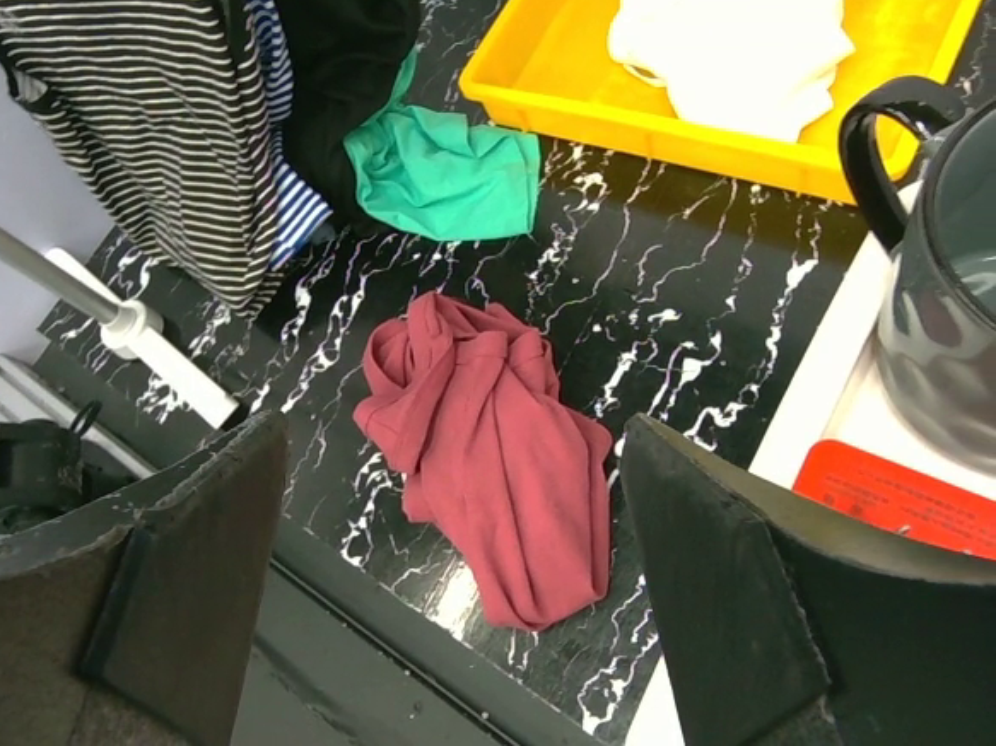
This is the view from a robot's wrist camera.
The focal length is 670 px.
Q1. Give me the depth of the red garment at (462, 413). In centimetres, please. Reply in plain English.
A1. The red garment at (462, 413) has a depth from the camera of 48.1 centimeters.

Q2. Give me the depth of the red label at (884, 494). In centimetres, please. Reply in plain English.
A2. The red label at (884, 494) has a depth from the camera of 16.5 centimeters.

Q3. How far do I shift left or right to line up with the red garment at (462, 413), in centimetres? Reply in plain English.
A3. Taken left-right from the claw, the red garment at (462, 413) is located 0.7 centimeters to the right.

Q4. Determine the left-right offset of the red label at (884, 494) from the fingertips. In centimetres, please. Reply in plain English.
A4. The left/right displacement of the red label at (884, 494) relative to the tool tip is 10.9 centimeters to the right.

